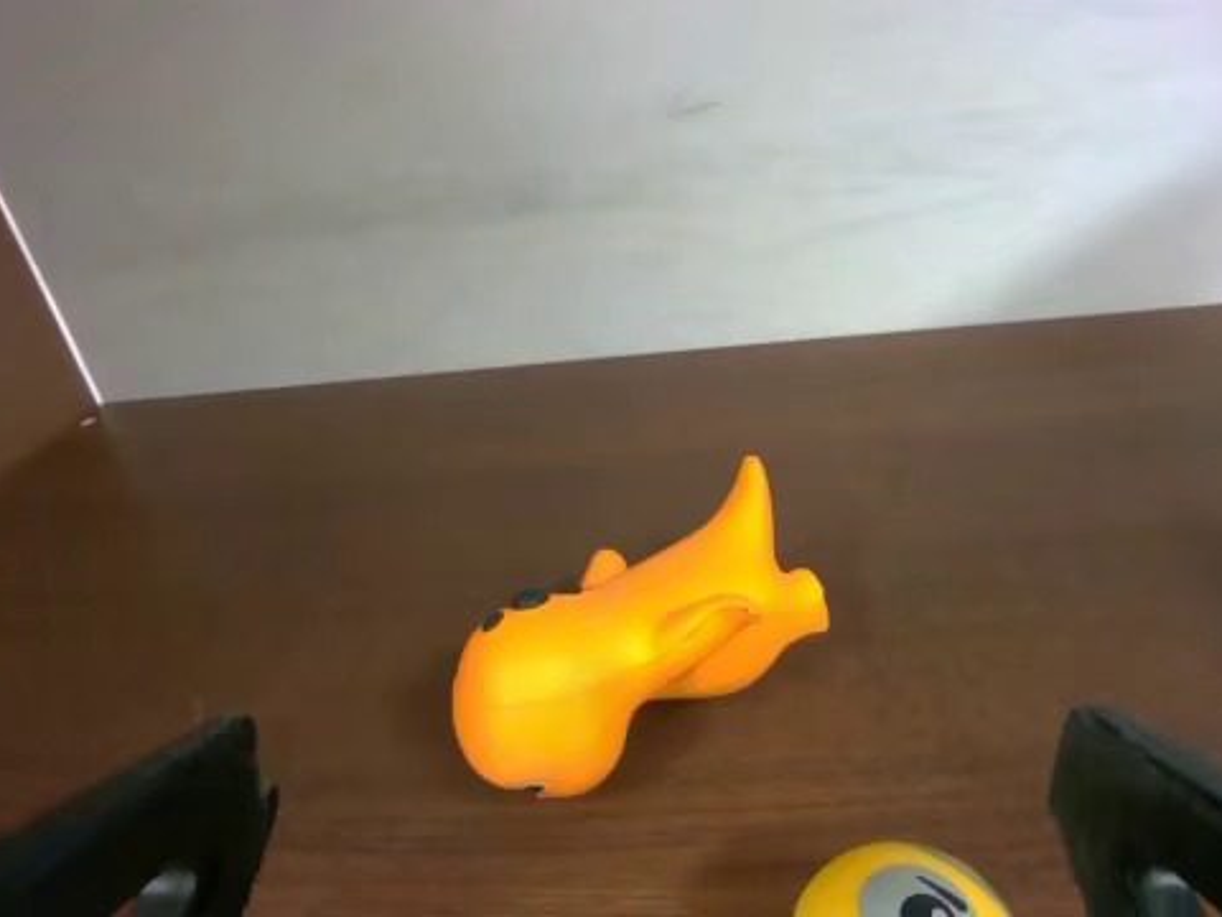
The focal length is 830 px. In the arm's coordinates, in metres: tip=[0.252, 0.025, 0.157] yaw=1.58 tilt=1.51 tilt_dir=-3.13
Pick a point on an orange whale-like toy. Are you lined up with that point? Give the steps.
Orange whale-like toy: pixel (675, 625)
Spot straight below the gripper: below the image
Gap right in the image ≈ -0.012 m
Gap up in the image ≈ 0.151 m
Image right, in the arm's axes = (cos(yaw), sin(yaw)) = (cos(1.58), sin(1.58)) = (-0.009, 1.000)
Image up, in the arm's axes = (-sin(yaw), cos(yaw)) = (-1.000, -0.009)
Move = gap right × image right + gap up × image up = -0.012 × (-0.009, 1.000) + 0.151 × (-1.000, -0.009) = (-0.151, -0.013) m
New position = tip + move = (0.252, 0.025) + (-0.151, -0.013) = (0.101, 0.012) m
Length of the move = √((-0.151)² + (-0.013)²) = 0.152 m
Lined up (within 0.02 m)? 0.152 ≥ 0.02, so no
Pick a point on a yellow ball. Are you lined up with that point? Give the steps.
Yellow ball: pixel (889, 880)
Spot straight below the gripper: below the image
Gap right in the image ≈ 0.039 m
Gap up in the image ≈ 0.054 m
Image right, in the arm's axes = (cos(yaw), sin(yaw)) = (cos(1.58), sin(1.58)) = (-0.009, 1.000)
Image up, in the arm's axes = (-sin(yaw), cos(yaw)) = (-1.000, -0.009)
Move = gap right × image right + gap up × image up = 0.039 × (-0.009, 1.000) + 0.054 × (-1.000, -0.009) = (-0.054, 0.039) m
New position = tip + move = (0.252, 0.025) + (-0.054, 0.039) = (0.198, 0.064) m
Length of the move = √((-0.054)² + 0.039²) = 0.067 m
Lined up (within 0.02 m)? 0.067 ≥ 0.02, so no
